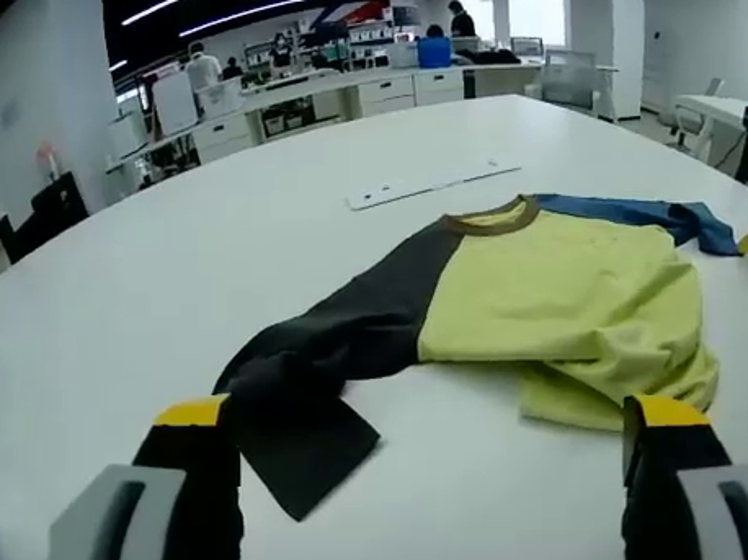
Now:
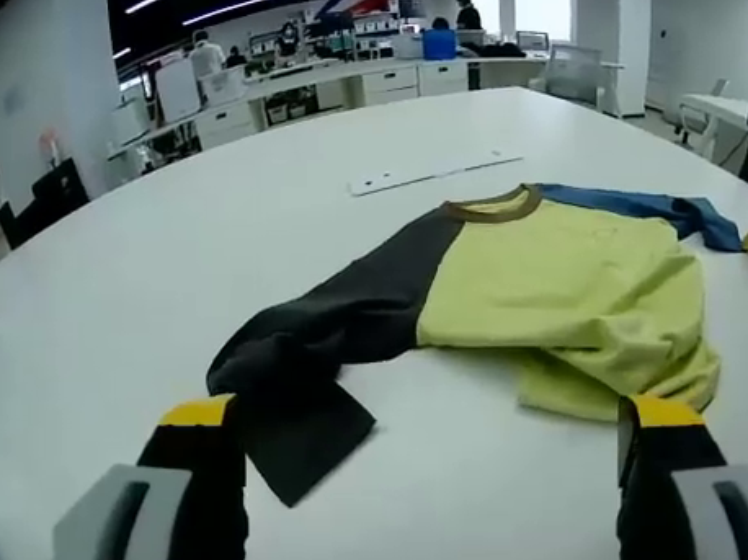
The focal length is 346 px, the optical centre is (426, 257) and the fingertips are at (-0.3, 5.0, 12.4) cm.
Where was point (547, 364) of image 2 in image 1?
[548, 377]
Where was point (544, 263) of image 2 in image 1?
[543, 274]
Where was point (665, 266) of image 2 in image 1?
[662, 274]
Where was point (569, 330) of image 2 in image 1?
[568, 342]
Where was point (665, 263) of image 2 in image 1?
[662, 271]
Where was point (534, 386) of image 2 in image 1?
[536, 398]
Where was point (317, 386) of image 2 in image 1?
[323, 402]
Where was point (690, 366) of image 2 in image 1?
[688, 373]
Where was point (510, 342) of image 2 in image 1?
[511, 355]
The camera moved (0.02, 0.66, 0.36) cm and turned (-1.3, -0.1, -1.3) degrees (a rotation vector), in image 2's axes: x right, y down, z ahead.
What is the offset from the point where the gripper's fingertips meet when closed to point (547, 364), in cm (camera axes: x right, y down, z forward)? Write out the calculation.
Same point in image 1: (548, 377)
Lens distortion: too large to triangulate
Depth ≈ 22.7 cm
Right of the camera ≈ 8.6 cm
Down from the camera ≈ 7.6 cm
From the fingertips = (right, down, depth) - fingertips = (8.6, 7.6, 22.7) - (-0.3, 5.0, 12.4) = (8.9, 2.6, 10.3) cm
Would closing now pinch that exact spot? no
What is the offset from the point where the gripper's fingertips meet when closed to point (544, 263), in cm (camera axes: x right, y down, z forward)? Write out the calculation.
Same point in image 1: (543, 274)
Lens distortion: small
Without the rotation = (543, 274) rotated by (1.3, 0.1, 1.3) degrees = (543, 269)
Shift in y = 269 - 263 = 6 px, too small to triangulate
Depth ≈ 32.7 cm
Right of the camera ≈ 11.6 cm
Down from the camera ≈ 0.6 cm
From the fingertips = (right, down, depth) - fingertips = (11.6, 0.6, 32.7) - (-0.3, 5.0, 12.4) = (11.9, -4.4, 20.3) cm
Would closing now pinch that exact spot? no
